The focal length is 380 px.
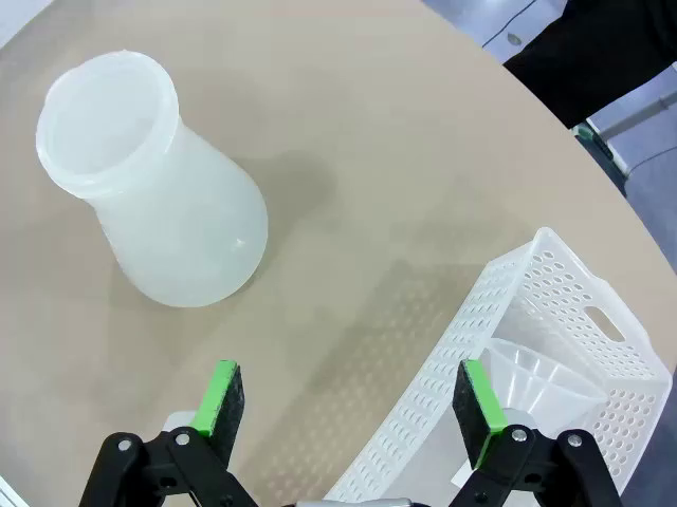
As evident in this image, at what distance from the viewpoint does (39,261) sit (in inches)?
9.05

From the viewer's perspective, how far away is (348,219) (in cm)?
27.6

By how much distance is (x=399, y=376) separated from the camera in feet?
0.880

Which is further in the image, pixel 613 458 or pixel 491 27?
pixel 491 27

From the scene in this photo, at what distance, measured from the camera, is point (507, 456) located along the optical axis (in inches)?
3.14

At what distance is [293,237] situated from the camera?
267mm

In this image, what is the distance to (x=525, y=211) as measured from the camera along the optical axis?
30.5cm

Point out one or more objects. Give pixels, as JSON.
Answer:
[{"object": "clear plastic funnel", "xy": [541, 385]}]

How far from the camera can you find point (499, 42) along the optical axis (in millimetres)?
1342

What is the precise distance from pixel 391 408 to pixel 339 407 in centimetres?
4.0

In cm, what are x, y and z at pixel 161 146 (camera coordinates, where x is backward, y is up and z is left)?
(-9.7, 3.2, 5.1)

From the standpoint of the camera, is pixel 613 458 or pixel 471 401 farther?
pixel 613 458

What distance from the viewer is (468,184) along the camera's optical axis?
0.297 m

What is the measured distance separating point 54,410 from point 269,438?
0.567ft

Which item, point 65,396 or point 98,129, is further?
point 65,396

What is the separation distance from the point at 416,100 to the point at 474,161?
7.0 centimetres

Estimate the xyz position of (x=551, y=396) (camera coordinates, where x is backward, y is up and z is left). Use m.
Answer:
(-0.289, -0.123, -0.188)

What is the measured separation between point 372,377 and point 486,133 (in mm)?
226
